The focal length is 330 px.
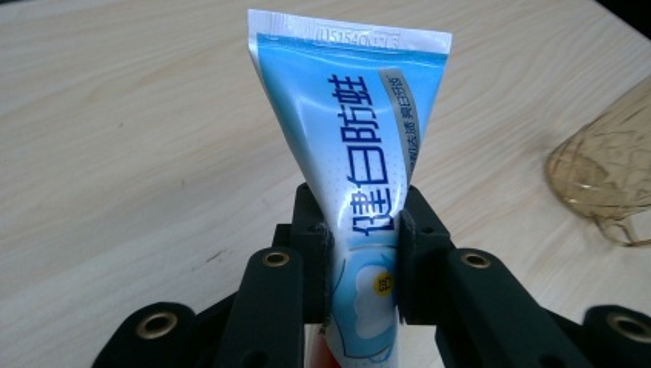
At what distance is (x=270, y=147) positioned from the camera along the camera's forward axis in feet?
0.772

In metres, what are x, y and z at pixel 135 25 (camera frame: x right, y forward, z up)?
(-0.153, 0.267, 0.128)

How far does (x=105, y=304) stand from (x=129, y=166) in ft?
0.273

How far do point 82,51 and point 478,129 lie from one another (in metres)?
0.317

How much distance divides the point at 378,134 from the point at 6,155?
23.2 centimetres

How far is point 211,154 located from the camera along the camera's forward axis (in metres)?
0.224

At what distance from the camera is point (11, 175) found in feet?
0.633

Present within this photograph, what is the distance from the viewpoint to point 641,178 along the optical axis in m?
0.216

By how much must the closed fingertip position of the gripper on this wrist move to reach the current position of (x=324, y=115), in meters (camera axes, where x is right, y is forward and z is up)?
(-0.010, -0.026, 0.025)

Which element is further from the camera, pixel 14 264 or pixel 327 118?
pixel 14 264

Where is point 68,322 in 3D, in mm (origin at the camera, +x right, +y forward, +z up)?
(-128, 164, -69)

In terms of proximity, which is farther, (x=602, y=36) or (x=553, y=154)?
(x=602, y=36)

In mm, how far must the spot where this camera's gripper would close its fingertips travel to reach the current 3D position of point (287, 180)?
118

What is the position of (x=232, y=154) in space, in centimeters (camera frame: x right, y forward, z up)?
(-6.3, 22.7, 2.1)

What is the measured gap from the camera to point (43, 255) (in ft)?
0.579

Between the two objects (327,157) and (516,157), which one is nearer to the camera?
(327,157)

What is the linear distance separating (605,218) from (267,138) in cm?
25.8

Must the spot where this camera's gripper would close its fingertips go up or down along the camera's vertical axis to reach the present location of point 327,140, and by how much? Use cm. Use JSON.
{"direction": "up", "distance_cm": 1.9}

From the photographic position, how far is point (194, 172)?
215mm

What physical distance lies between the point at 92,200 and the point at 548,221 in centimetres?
31.2

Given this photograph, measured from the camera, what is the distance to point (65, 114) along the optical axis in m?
0.217

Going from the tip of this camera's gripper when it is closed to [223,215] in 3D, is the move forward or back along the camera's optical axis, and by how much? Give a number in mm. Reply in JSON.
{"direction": "forward", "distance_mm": 92}

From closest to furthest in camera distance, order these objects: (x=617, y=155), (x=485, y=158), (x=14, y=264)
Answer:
(x=14, y=264) < (x=617, y=155) < (x=485, y=158)

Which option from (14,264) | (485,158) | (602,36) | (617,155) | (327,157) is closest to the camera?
(327,157)

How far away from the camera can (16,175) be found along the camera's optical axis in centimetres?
19.3

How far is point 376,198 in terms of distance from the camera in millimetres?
86

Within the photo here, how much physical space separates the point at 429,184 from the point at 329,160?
0.582ft
